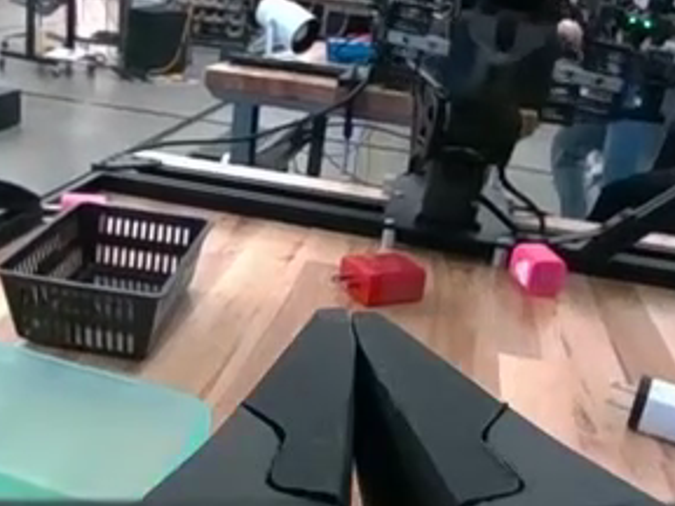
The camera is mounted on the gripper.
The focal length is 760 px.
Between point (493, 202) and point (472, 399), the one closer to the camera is point (472, 399).
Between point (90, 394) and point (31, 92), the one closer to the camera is point (90, 394).
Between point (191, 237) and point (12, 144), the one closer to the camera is point (191, 237).
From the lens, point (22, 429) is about 14.3 in away.
